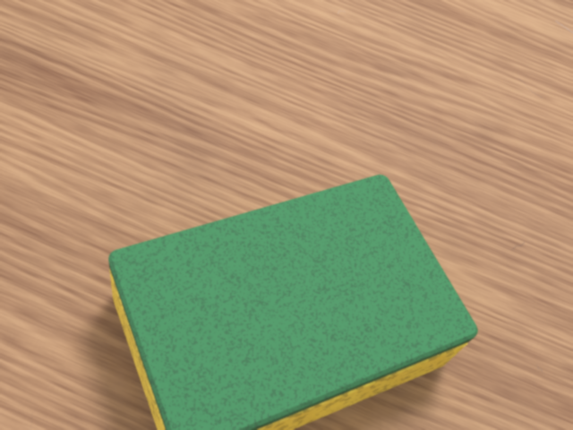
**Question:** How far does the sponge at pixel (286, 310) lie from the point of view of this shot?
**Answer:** Around 7.9 in.

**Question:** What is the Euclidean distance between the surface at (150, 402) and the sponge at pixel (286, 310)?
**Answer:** approx 1.9 in

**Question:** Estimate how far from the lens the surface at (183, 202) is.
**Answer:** Depth: 9.9 in.

